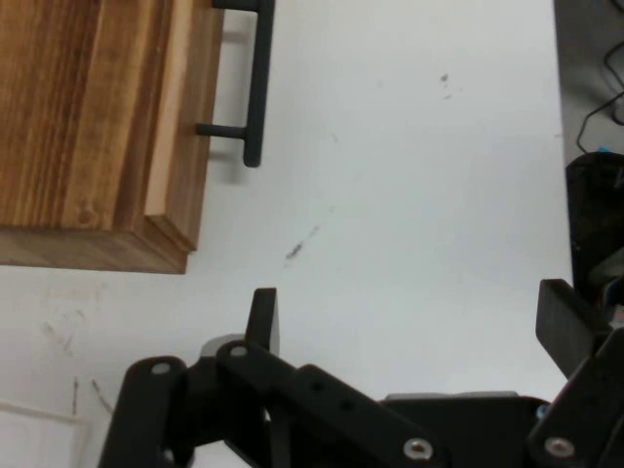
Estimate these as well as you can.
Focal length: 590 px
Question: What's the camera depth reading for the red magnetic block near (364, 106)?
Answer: not in frame

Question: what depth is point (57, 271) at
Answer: approximately 53 cm

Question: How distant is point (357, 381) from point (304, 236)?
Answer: approximately 13 cm

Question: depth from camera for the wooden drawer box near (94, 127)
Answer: approximately 41 cm

